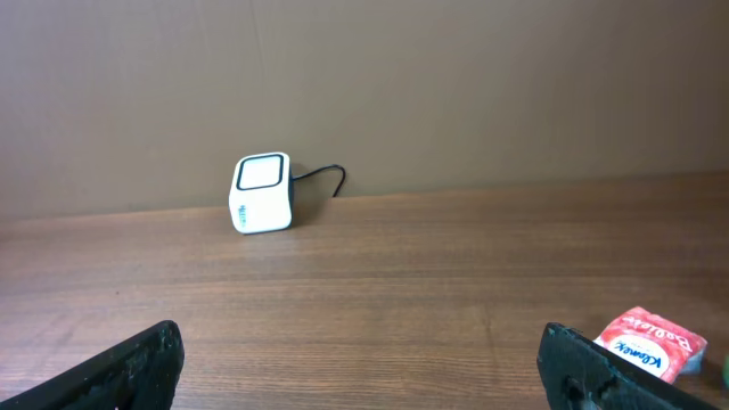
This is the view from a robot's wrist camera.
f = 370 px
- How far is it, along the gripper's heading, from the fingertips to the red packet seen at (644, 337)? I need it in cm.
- about 13.1cm
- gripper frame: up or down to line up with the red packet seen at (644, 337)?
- down
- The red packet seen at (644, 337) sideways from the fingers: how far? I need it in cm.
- right: 20.5cm
